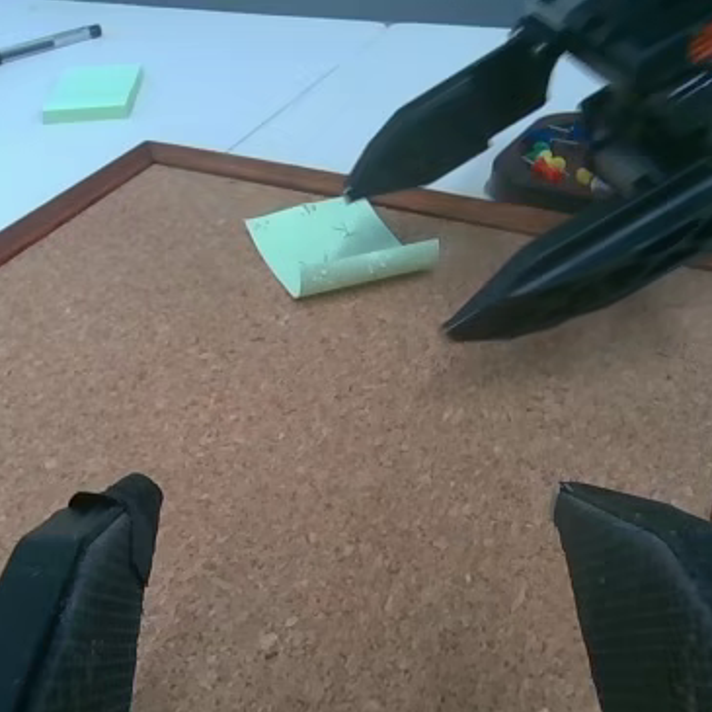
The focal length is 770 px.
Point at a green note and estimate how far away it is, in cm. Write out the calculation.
Position in the image: (90, 94)
Opposite edges: (50, 96), (137, 91)
Apparent size = sqrt((137 - 50)^2 + (96 - 91)^2) = 87 px
Physical size: about 5.3 cm
Distance = focal length * physical size / apparent size = 770 * 5.3 / 87 = 46.9 cm
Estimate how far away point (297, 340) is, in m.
0.250
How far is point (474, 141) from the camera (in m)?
0.259
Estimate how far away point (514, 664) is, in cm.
16.0
